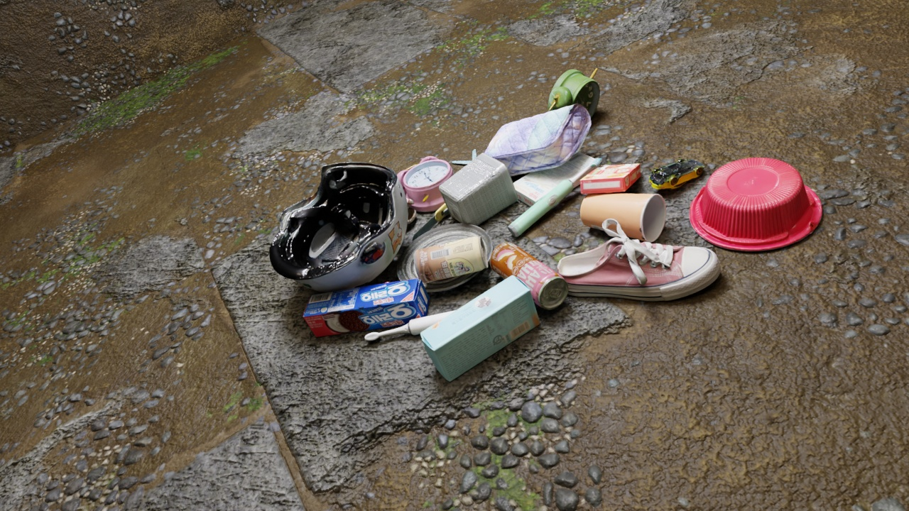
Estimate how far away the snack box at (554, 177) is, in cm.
124.8
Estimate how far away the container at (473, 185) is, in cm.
123.8
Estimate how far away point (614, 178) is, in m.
1.131
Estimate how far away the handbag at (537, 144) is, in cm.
127.8
